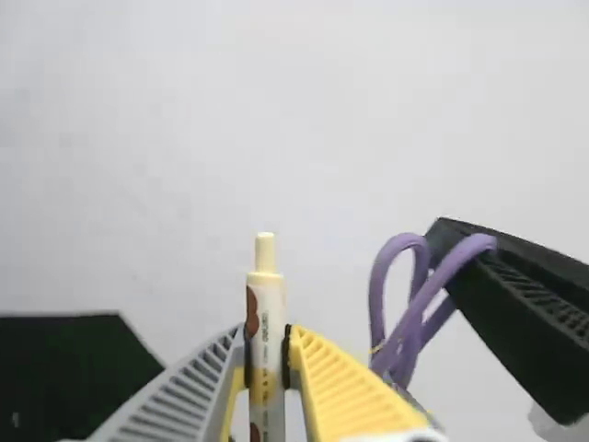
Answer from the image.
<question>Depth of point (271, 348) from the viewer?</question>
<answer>4.8 in</answer>
